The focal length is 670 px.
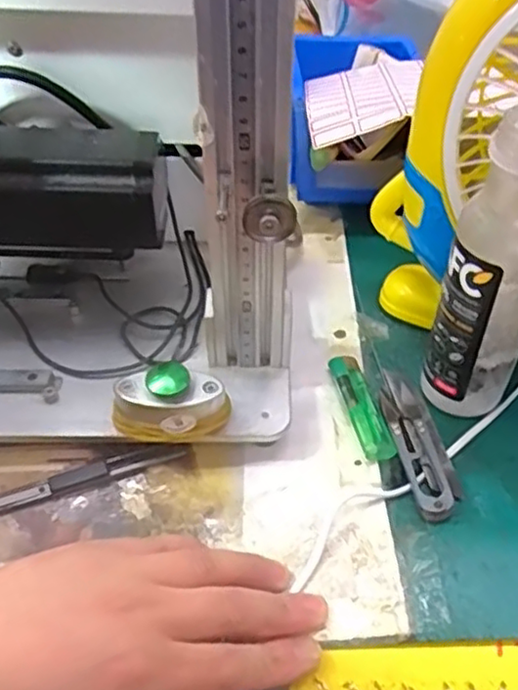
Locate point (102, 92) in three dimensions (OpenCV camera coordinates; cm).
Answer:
(-9.5, -15.4, 42.6)

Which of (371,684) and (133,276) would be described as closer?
(371,684)

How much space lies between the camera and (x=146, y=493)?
376 millimetres

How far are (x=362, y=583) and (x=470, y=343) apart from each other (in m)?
0.142

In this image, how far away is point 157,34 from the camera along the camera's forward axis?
0.373 metres

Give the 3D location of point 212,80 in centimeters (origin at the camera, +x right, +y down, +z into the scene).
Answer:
(-1.9, -11.0, 28.8)

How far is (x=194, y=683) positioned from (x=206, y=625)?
24mm

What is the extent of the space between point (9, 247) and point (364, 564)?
302mm

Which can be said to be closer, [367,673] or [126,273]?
[367,673]

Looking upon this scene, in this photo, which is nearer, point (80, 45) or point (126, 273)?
point (80, 45)

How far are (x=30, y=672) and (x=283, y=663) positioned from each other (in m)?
0.104

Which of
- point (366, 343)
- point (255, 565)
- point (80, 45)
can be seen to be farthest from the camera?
point (366, 343)

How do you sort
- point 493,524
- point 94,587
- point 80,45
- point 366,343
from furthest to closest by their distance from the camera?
point 366,343 → point 80,45 → point 493,524 → point 94,587

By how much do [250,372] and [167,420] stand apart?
0.068 metres

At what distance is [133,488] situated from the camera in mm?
378

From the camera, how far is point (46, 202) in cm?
39.3

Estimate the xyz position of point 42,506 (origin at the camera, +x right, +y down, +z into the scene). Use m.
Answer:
(-0.116, 0.088, 0.370)

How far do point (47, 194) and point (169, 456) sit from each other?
0.162m

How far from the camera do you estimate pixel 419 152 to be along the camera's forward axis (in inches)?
15.61

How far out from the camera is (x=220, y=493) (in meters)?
0.377

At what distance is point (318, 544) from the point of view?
0.342 m

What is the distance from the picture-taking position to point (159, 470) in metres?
0.386

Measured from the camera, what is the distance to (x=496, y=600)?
1.039ft
